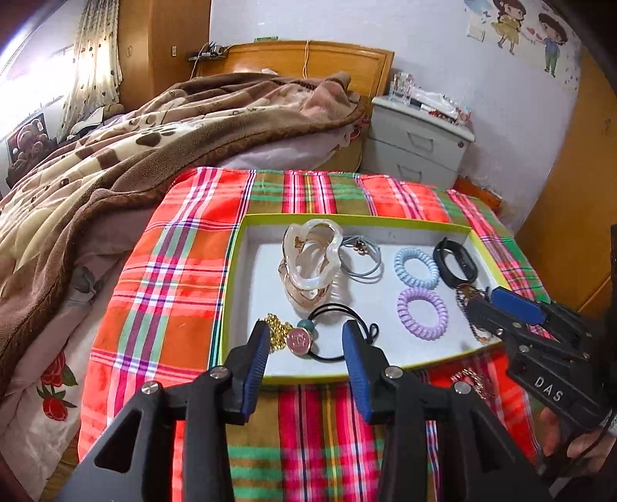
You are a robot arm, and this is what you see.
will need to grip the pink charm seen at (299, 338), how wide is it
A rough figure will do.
2 cm.
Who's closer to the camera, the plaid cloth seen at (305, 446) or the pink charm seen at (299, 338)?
The plaid cloth.
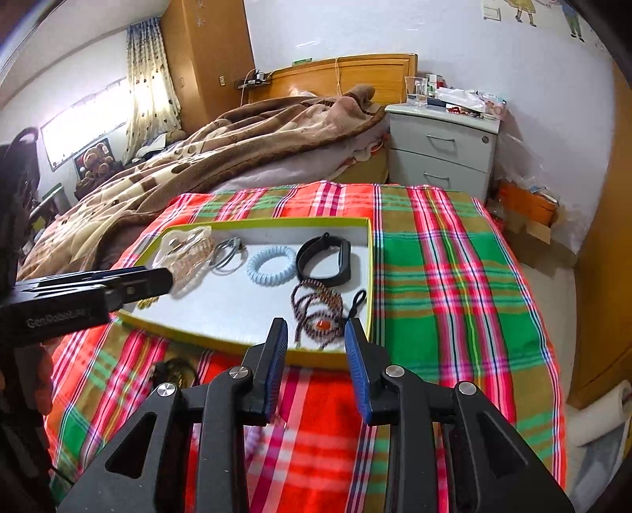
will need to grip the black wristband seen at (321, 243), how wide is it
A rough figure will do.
5 cm.
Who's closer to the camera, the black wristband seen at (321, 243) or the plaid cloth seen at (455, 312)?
The plaid cloth.
